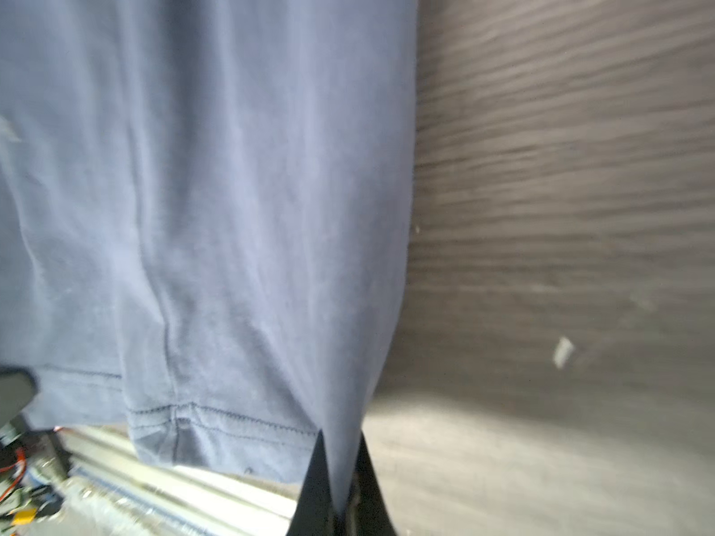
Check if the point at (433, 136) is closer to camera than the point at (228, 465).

yep

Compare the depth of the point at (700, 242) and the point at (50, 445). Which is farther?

the point at (50, 445)

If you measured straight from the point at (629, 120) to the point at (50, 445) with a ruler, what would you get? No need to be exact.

48 cm

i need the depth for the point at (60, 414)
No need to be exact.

17 cm

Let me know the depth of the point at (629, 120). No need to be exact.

7 cm

